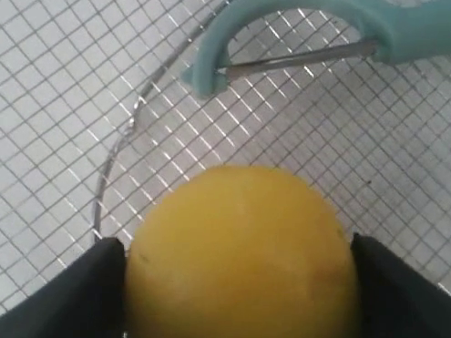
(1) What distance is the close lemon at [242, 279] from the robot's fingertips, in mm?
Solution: 30
